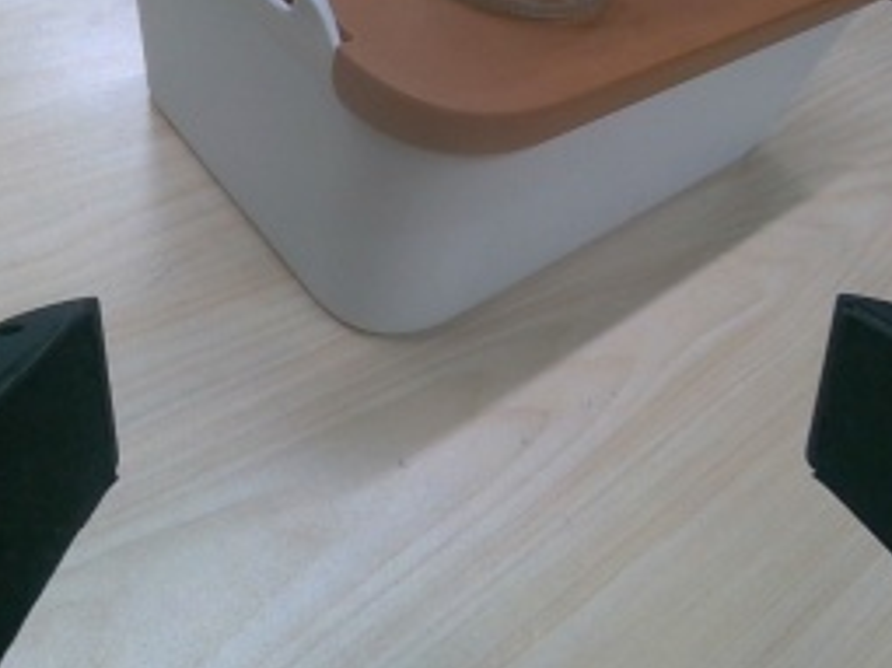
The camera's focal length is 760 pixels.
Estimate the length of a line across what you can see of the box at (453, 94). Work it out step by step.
Physical size: about 25.2 cm
Edges: (152, 94), (792, 94)
Apparent size = 792 - 152 = 640 px
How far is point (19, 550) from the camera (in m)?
0.073
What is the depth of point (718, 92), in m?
0.256
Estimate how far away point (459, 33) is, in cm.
19.8
